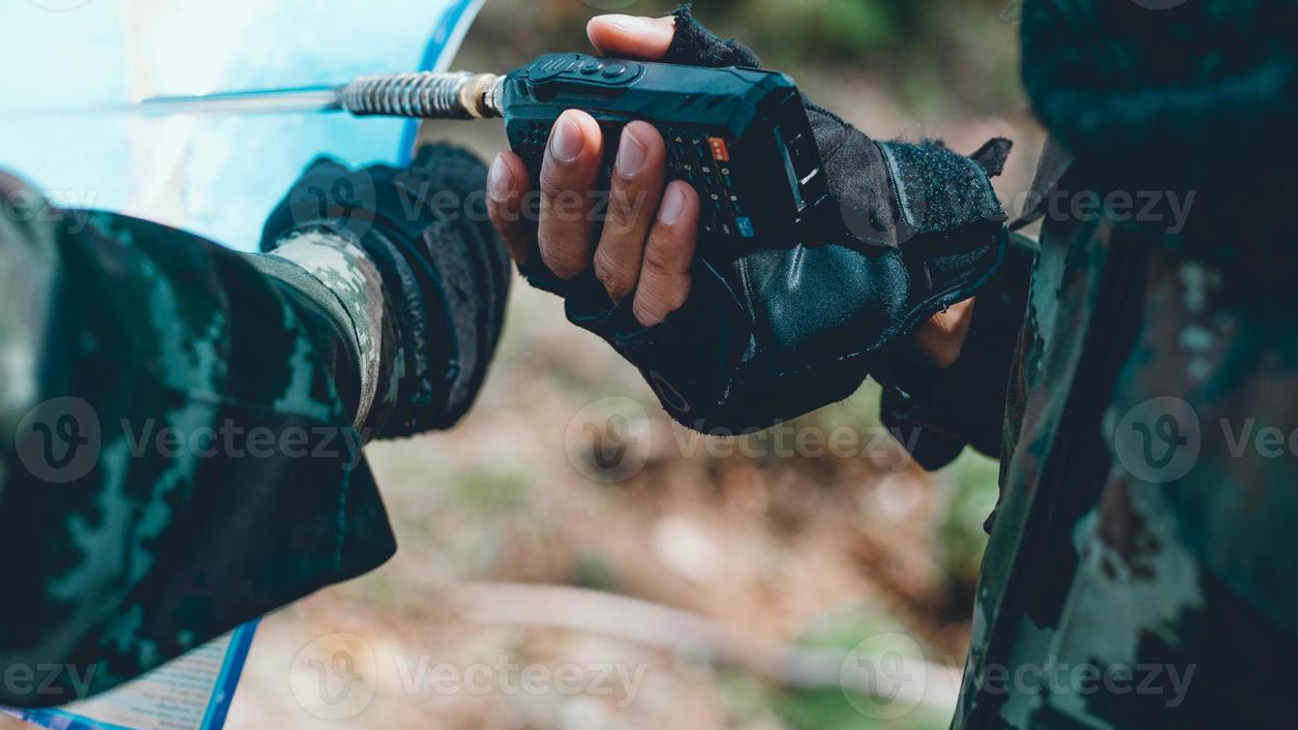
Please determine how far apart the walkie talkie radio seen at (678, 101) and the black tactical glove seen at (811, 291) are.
8.7 cm
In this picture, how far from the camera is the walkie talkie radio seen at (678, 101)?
50.0 cm
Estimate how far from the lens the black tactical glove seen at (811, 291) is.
53.1 cm
